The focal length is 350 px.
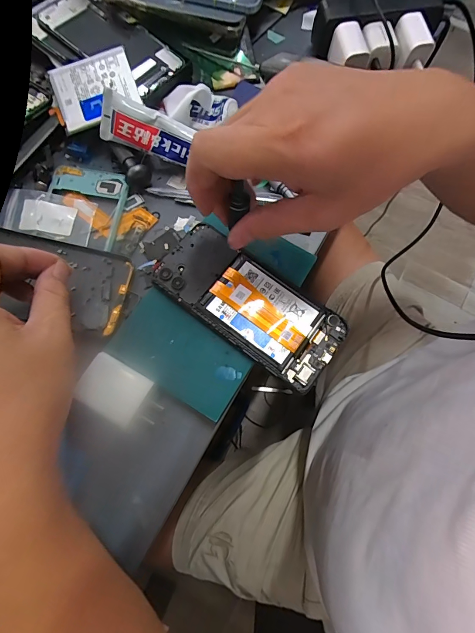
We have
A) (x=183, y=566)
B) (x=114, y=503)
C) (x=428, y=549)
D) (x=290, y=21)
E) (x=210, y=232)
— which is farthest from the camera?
(x=183, y=566)

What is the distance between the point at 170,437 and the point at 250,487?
0.28m

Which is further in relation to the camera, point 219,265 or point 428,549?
point 219,265

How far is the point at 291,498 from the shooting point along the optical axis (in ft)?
1.58

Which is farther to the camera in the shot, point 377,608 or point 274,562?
point 274,562

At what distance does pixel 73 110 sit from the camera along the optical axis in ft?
1.06

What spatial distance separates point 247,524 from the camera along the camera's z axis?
46.5 cm

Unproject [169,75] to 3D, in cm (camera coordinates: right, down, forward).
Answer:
(-7.0, -24.7, 35.6)

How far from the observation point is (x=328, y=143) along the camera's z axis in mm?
173

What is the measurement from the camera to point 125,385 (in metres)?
0.27

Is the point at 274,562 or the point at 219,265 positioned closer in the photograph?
the point at 219,265

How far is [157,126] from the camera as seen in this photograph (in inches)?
12.62

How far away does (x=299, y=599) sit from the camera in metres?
0.45

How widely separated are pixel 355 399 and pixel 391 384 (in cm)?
6.2

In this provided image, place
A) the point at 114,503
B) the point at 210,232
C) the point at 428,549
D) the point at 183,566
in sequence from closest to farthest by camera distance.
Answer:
the point at 428,549, the point at 114,503, the point at 210,232, the point at 183,566

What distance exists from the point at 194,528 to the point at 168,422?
27.5 cm

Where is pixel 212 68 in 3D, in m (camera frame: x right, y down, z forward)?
(-0.028, -0.273, 0.382)

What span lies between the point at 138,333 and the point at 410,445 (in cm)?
23.9

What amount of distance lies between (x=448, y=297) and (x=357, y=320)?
73.5 centimetres

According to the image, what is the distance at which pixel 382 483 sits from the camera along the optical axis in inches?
11.16

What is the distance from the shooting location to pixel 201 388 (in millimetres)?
274

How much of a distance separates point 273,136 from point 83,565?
0.25 m

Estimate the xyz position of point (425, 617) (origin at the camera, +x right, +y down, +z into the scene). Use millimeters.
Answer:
(100, 160, 185)
